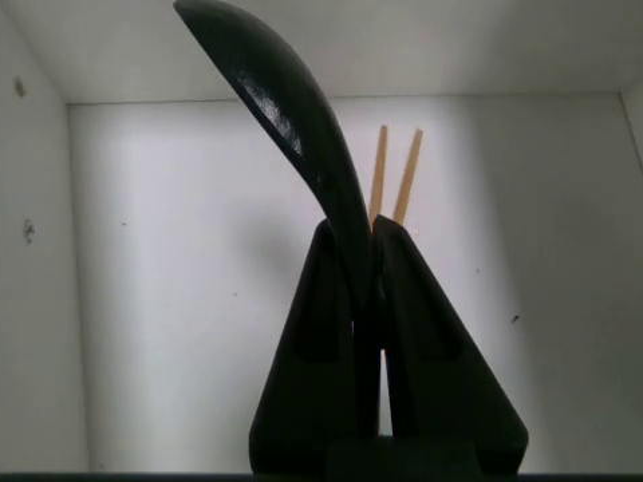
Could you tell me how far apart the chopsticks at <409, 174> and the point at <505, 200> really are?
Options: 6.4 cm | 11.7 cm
6.4 cm
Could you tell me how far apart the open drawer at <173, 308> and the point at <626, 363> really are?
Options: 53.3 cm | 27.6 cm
27.6 cm
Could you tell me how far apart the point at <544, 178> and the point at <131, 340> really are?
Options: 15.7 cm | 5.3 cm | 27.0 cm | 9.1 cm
27.0 cm
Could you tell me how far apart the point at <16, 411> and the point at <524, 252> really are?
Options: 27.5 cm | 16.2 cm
27.5 cm
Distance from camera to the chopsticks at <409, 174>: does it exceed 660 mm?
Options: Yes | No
No
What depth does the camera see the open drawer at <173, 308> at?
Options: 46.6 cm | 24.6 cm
24.6 cm
